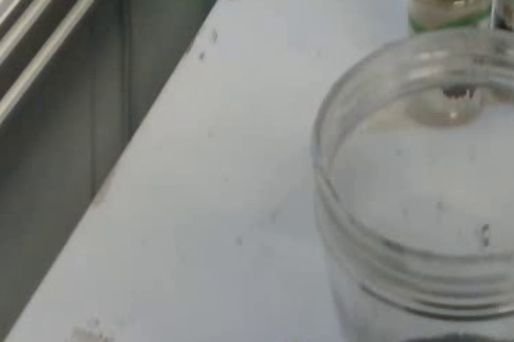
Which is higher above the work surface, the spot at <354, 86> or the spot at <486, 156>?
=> The spot at <354, 86>.
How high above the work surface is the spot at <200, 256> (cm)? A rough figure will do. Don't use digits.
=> Zero centimetres.
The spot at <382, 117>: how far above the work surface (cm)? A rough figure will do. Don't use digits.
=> Seventeen centimetres.
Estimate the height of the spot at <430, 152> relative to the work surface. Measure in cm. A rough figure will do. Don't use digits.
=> Sixteen centimetres.
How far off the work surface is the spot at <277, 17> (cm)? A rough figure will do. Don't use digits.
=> Zero centimetres.
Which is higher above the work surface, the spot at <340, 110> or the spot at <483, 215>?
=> The spot at <340, 110>.
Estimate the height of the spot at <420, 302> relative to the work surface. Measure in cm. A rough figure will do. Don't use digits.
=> Seventeen centimetres.
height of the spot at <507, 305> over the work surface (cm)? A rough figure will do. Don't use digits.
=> Sixteen centimetres.
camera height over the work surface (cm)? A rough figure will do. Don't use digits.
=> Thirty-one centimetres.
